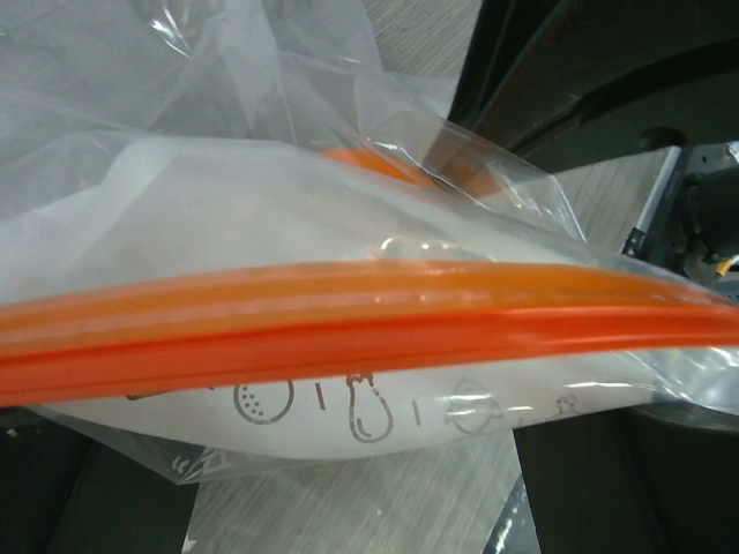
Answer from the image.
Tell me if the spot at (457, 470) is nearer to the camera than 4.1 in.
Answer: Nope
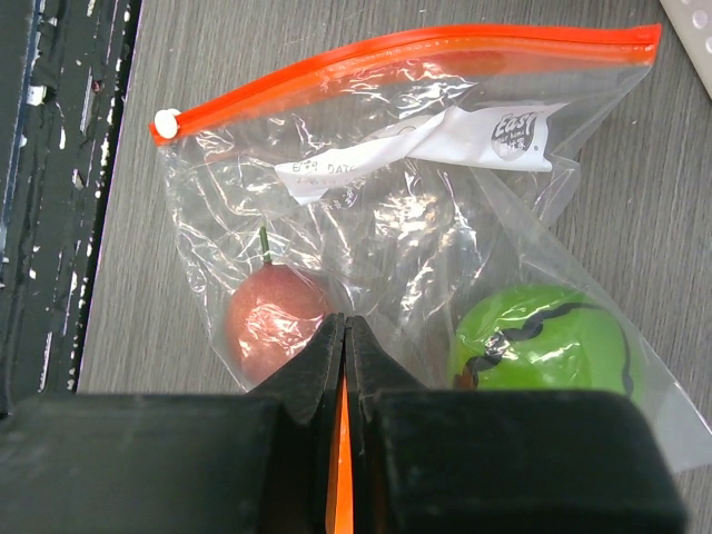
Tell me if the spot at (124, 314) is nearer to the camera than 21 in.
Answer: Yep
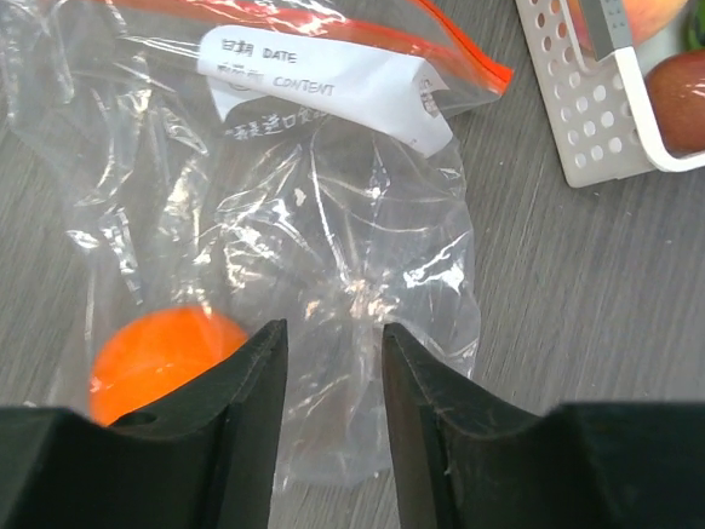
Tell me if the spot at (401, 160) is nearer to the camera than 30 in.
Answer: Yep
